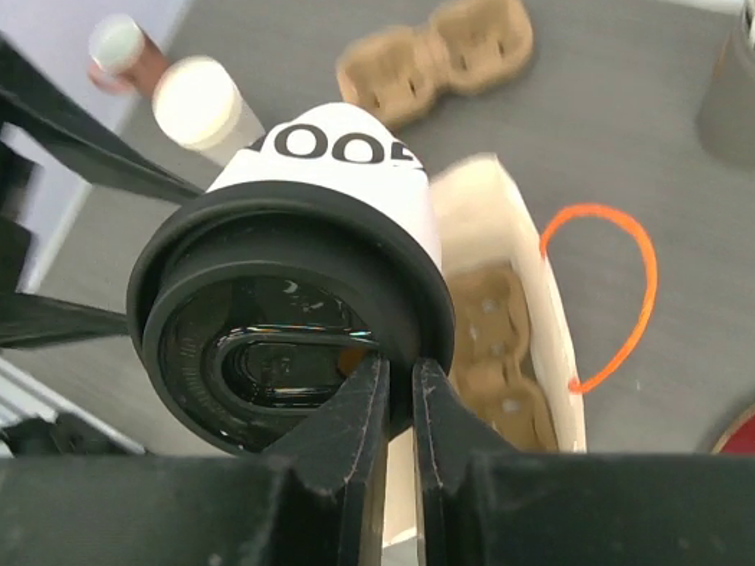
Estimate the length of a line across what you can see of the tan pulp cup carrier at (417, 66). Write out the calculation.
Real size: about 21.2 cm
Edge pixels: (344, 99), (527, 19)
Apparent size = sqrt((527 - 344)^2 + (99 - 19)^2) = 200 px
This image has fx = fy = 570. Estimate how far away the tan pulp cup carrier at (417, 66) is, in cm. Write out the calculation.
Depth = focal length * real size / apparent size = 570 * 21.2 / 200 = 60.4 cm
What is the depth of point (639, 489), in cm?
3.2
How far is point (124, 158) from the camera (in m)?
0.27
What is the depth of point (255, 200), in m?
0.13
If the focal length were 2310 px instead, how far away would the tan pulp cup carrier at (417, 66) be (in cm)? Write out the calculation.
Depth = focal length * real size / apparent size = 2310 * 21.2 / 200 = 244.9 cm
